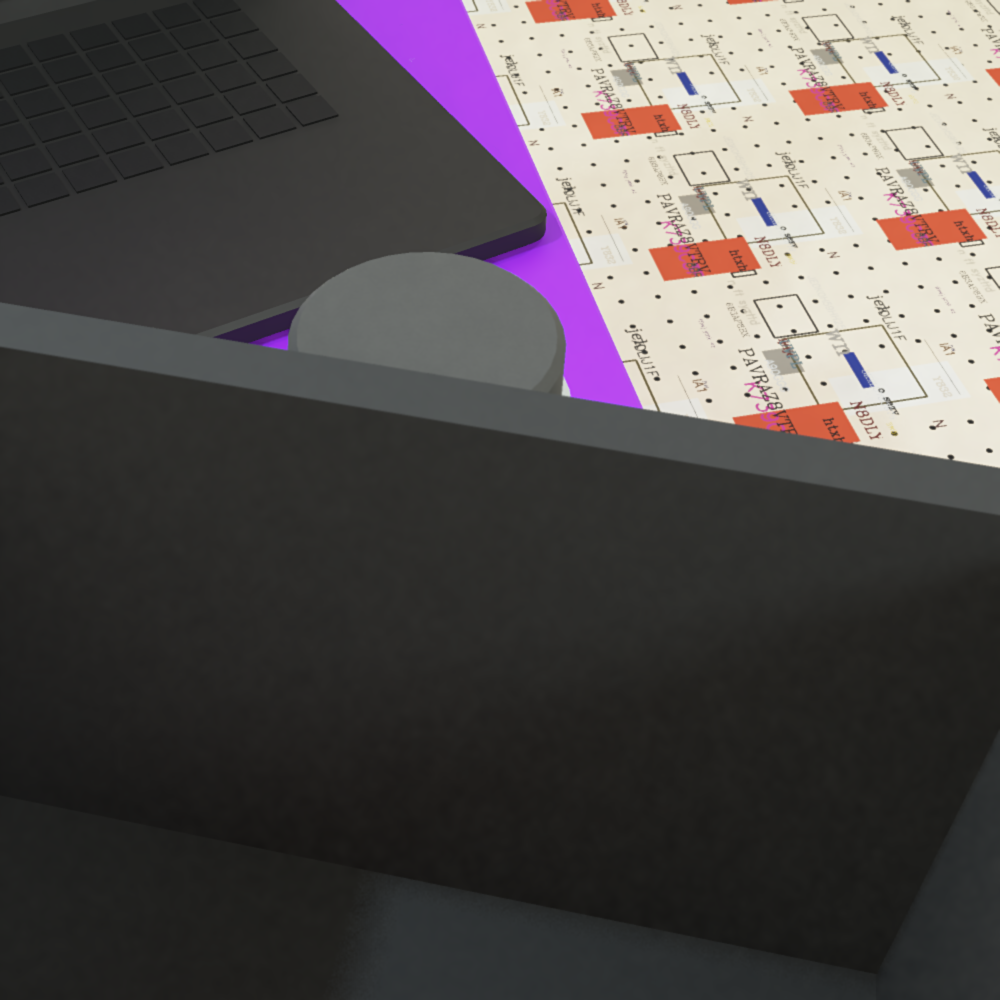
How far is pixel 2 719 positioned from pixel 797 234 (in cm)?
136.6

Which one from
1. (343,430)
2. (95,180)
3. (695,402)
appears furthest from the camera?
(695,402)

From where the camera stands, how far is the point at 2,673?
13.79 inches

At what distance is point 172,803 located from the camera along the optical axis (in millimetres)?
379

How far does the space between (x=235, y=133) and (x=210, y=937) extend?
341 mm

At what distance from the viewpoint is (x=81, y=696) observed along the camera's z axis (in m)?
0.350

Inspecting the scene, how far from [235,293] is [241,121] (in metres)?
0.109

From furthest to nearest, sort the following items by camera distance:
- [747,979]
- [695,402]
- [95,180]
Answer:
[695,402]
[95,180]
[747,979]

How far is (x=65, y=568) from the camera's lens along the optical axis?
314 millimetres

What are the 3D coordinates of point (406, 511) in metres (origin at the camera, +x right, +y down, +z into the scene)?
(-0.018, 0.002, 0.279)

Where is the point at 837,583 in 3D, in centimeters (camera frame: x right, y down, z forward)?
(6.1, 1.5, 26.9)

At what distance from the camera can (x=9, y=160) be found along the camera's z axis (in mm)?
575

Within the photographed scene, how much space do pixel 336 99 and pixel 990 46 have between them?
1.512 meters

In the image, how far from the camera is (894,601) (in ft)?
0.884

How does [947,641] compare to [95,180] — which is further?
[95,180]

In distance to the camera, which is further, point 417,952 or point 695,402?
point 695,402

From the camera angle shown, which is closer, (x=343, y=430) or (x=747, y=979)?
(x=343, y=430)

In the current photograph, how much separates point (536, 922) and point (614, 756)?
0.075 m

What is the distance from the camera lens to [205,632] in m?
0.321

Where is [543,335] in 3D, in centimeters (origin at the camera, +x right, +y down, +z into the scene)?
(0.9, -3.4, 30.7)

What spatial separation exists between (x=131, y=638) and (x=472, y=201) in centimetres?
29.0

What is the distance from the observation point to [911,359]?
4.851 feet

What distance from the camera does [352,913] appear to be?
1.234 feet
